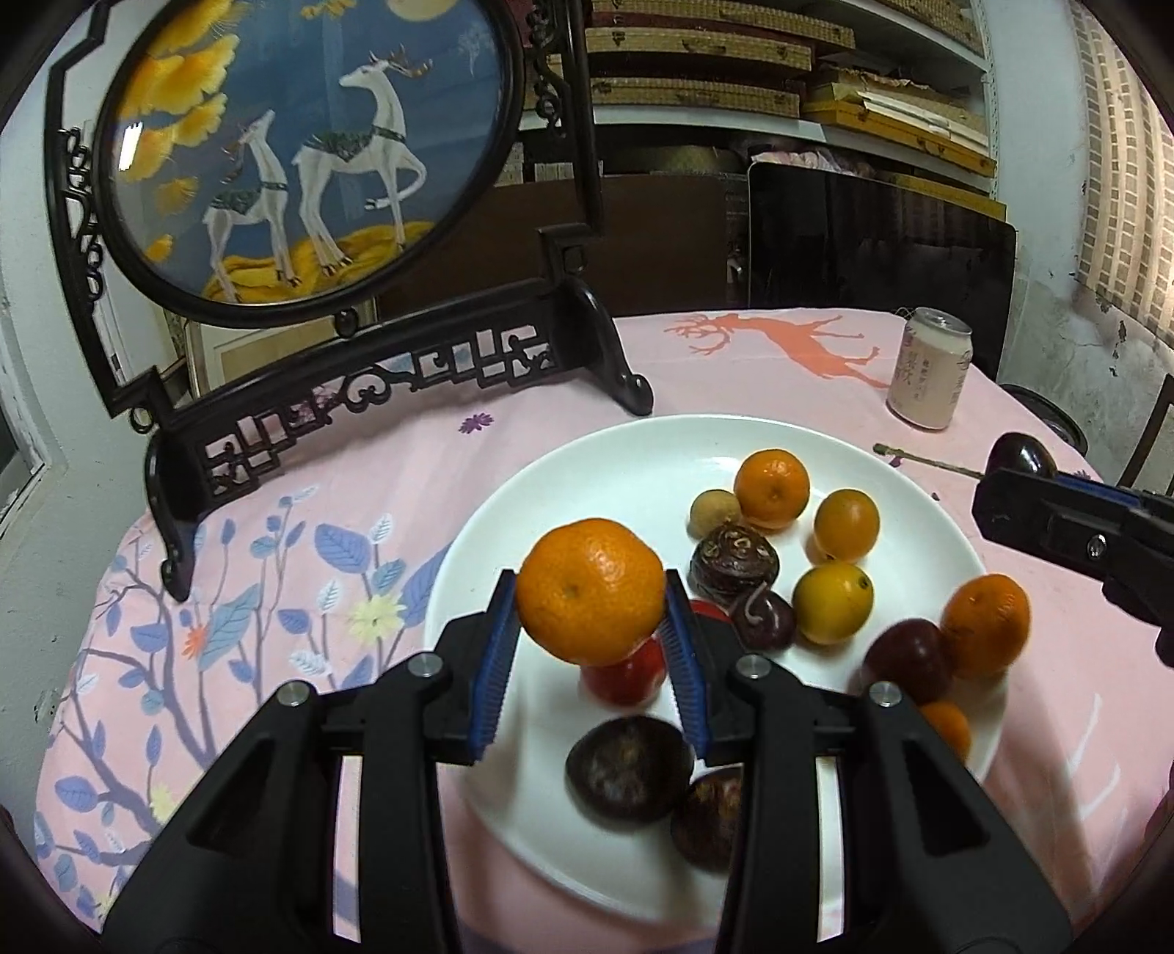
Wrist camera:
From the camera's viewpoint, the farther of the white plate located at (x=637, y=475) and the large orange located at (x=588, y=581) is the white plate.
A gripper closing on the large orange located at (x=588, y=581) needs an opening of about 3.6 cm.
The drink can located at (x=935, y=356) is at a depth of 26.3 cm.
